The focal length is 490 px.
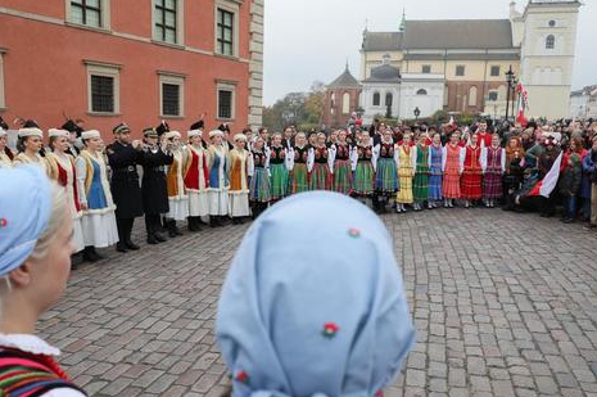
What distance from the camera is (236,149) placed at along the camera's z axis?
418 inches

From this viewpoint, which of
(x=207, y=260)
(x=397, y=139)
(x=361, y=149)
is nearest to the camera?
(x=207, y=260)

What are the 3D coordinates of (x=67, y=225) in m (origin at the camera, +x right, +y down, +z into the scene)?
(-0.72, 0.08, 1.56)

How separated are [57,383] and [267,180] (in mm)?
9834

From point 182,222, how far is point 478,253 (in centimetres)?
608

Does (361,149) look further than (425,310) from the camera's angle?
Yes

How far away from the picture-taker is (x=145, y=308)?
562 centimetres

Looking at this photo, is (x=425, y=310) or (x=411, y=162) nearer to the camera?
(x=425, y=310)

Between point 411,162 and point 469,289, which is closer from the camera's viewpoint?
point 469,289

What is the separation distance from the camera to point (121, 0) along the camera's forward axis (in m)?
17.0

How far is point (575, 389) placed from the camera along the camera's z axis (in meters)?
3.87

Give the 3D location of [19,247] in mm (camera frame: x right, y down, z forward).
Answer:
(-739, 129, 1328)

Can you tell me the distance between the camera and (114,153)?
8119 mm

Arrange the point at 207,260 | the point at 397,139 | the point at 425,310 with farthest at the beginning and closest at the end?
the point at 397,139 > the point at 207,260 > the point at 425,310

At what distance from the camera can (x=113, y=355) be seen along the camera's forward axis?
4502 millimetres

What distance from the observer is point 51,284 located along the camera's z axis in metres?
1.54

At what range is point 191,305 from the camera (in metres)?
5.73

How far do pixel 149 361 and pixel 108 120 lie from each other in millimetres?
14349

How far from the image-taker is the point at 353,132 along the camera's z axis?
1629cm

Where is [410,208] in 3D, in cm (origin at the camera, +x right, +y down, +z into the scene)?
(303, 28, 1304)

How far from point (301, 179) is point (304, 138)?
100 centimetres

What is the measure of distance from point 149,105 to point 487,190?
1237 cm

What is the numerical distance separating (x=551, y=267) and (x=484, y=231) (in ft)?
8.66
